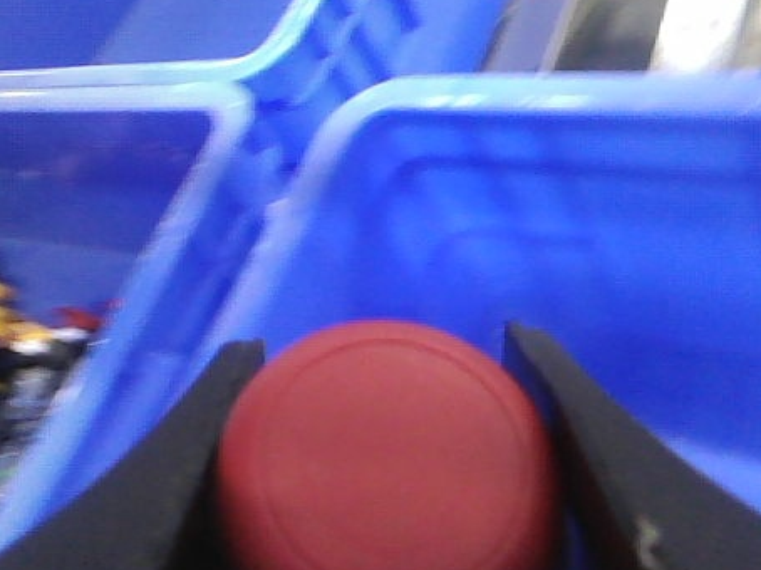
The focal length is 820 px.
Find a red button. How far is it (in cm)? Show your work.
Pixel: (386, 466)
Endpoints: (220, 456), (552, 456)
Apparent size = 552 - 220 = 332 px
Actual size ≈ 3.4 cm
Distance = focal length × actual size / apparent size = 820 × 3.4 / 332 = 8.4 cm
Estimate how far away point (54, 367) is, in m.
0.49
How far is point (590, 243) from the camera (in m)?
0.32
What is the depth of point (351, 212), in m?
0.30
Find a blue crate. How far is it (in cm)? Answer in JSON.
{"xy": [126, 195], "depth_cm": 47.4}
